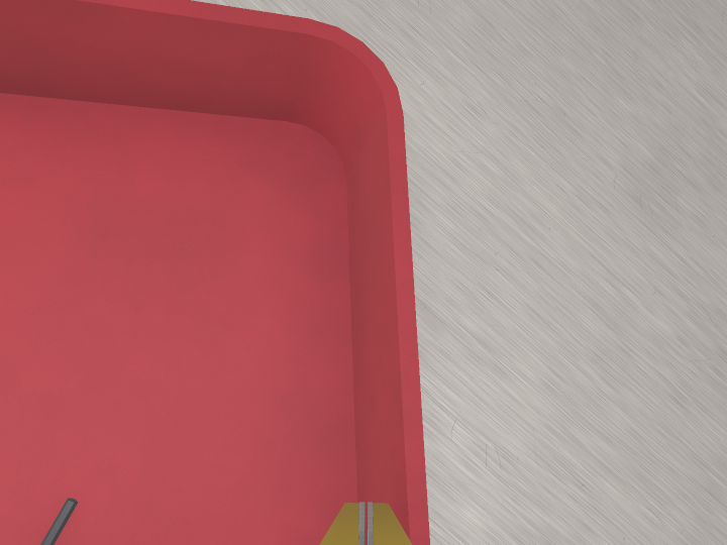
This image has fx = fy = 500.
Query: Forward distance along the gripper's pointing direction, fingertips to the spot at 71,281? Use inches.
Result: 1.6 in
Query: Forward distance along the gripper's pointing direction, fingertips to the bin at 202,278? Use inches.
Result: 2.1 in
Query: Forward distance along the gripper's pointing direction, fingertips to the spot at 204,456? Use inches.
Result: 1.4 in
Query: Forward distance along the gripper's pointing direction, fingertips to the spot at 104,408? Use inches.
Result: 1.2 in
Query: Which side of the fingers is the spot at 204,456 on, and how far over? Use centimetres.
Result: left: 6.0 cm
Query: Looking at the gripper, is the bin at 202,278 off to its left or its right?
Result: left
